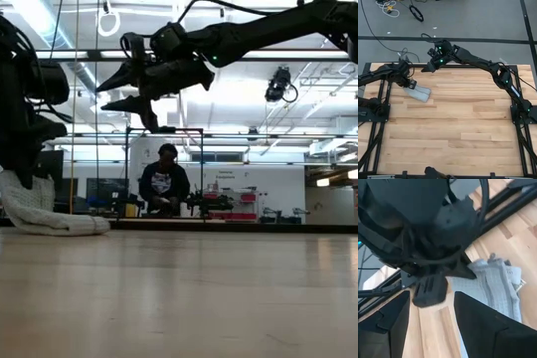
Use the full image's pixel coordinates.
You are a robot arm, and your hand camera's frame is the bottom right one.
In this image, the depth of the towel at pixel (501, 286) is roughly 0.318 m.
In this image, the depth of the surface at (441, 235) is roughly 0.199 m.
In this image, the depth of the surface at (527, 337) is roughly 0.053 m.
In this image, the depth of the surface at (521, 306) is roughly 0.307 m.
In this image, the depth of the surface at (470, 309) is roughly 0.089 m.
